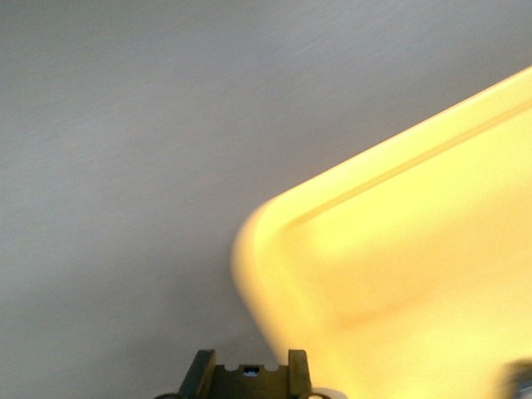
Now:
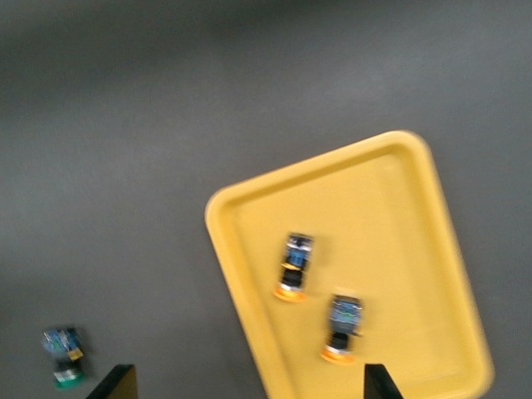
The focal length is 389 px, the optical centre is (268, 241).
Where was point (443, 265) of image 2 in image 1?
out of view
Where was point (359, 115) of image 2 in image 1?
out of view
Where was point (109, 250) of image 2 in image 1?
[37, 352]
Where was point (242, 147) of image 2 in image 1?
[289, 96]
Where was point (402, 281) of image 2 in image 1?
out of view
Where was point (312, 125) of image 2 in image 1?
[442, 22]
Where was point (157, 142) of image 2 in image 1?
[92, 112]
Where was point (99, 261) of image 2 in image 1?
[22, 375]
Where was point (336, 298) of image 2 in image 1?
[517, 377]
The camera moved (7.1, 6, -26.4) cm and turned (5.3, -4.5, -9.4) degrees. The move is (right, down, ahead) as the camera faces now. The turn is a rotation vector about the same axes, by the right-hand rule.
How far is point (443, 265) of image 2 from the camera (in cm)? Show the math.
In image 1: out of view, so can't triangulate
Estimated depth ≈ 45.8 cm
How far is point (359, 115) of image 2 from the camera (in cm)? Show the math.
In image 1: out of view, so can't triangulate
Estimated depth ≈ 45.8 cm
